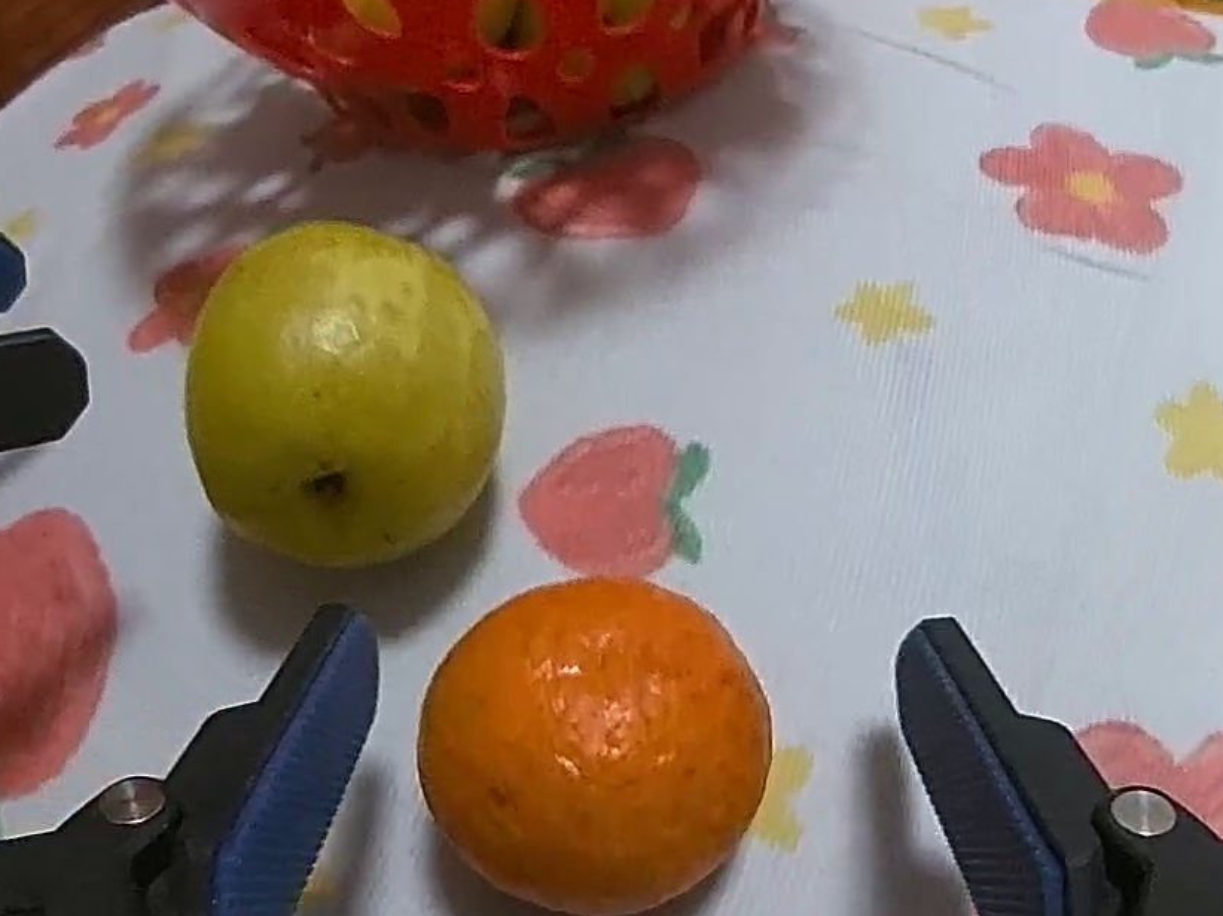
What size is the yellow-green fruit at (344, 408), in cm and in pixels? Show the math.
Actual size ≈ 5.7 cm
Opposite edges: (344, 222), (344, 568)
Size in the image = 568 - 222 = 346 px
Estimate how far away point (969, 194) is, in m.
0.21
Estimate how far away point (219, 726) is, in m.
0.09
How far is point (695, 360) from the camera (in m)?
0.19
